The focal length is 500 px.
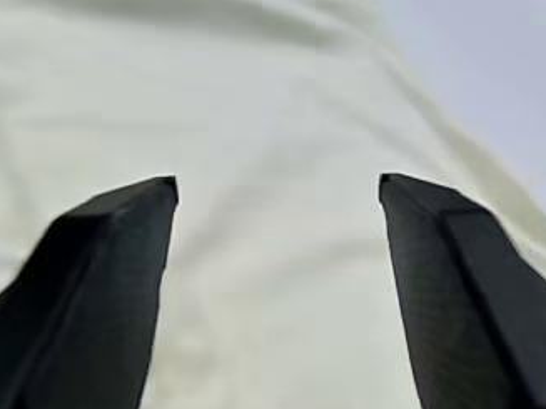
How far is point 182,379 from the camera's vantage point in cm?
21.4

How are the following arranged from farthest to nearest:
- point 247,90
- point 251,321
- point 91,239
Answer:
1. point 247,90
2. point 251,321
3. point 91,239

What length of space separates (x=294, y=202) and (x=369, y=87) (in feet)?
0.480

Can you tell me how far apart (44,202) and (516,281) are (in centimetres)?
22.5

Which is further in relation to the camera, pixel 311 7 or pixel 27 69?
pixel 311 7

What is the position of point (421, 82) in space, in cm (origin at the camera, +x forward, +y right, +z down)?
(41.8, 12.7, -10.5)

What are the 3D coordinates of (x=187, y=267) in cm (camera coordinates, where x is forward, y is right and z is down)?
(24.8, -4.0, 3.0)

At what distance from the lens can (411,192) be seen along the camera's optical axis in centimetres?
8.1

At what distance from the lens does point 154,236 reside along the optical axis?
92mm

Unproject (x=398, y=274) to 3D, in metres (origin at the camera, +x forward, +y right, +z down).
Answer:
(0.093, 0.023, 0.013)

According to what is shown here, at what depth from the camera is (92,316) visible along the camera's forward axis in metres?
0.067

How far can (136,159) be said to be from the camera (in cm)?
27.5

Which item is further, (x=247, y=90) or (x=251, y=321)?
(x=247, y=90)

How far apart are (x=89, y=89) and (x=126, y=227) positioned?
0.241 m

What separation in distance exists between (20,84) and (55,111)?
0.024 meters

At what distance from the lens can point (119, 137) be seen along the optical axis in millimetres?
281

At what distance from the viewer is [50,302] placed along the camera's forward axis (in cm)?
6.3

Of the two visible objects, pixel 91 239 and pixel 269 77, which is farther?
pixel 269 77

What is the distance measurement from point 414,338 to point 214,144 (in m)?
0.237

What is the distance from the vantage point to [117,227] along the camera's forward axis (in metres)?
0.076

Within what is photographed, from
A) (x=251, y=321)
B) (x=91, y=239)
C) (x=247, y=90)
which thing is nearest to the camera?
(x=91, y=239)

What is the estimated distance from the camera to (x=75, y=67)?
30.1 cm

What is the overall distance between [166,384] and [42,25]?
226mm
